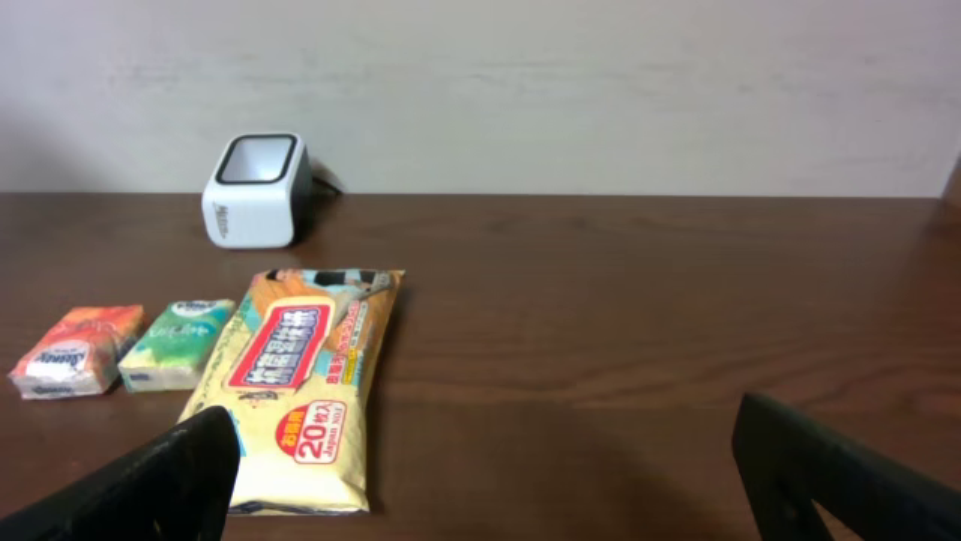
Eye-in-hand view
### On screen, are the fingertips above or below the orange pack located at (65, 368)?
The fingertips appear below the orange pack located at (65, 368) in the camera image.

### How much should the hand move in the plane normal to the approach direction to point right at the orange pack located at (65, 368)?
You'd move 26.5cm to the left and 11.6cm down.

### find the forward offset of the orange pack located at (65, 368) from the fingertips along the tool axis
18.1cm from the fingertips.

